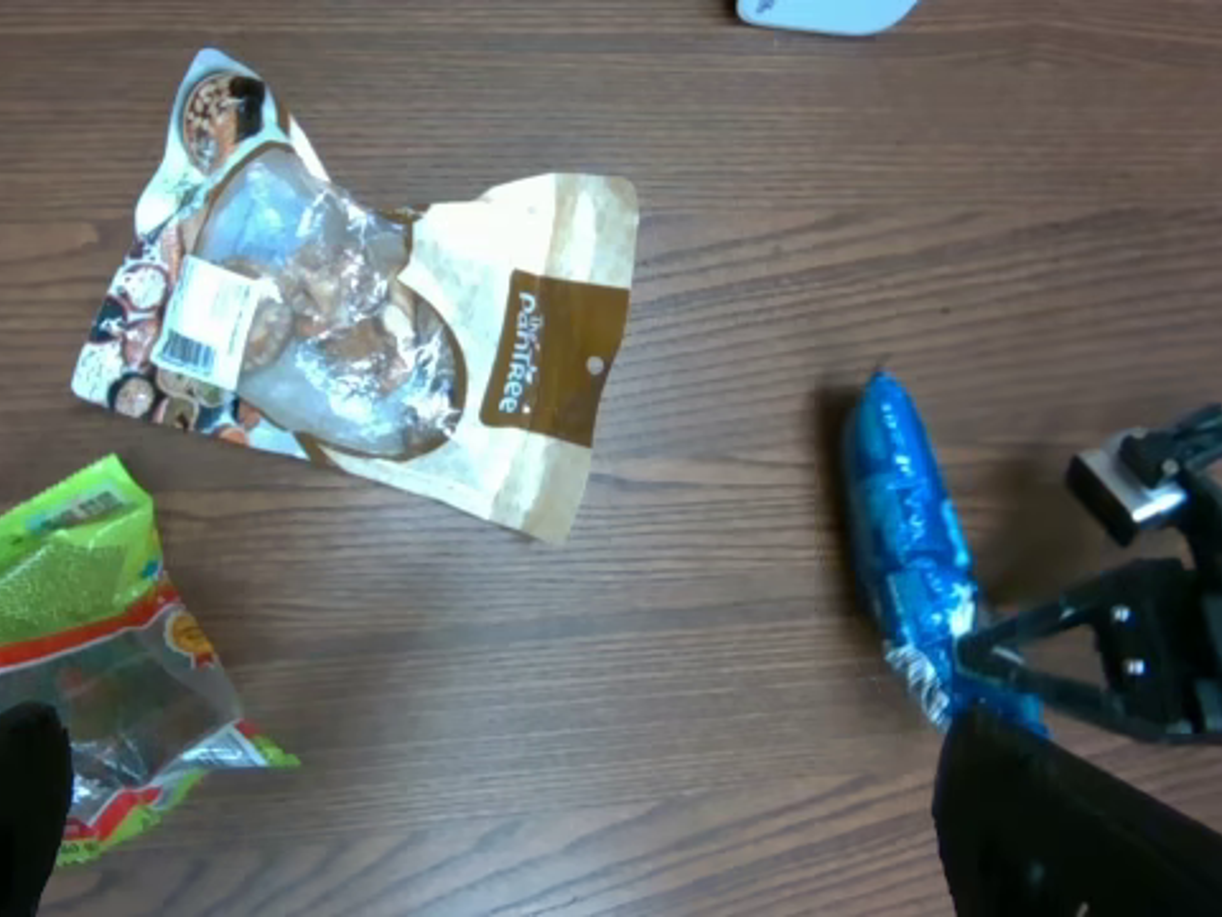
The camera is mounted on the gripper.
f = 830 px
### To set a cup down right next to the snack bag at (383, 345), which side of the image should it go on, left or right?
left

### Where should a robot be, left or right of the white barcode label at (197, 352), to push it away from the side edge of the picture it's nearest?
left

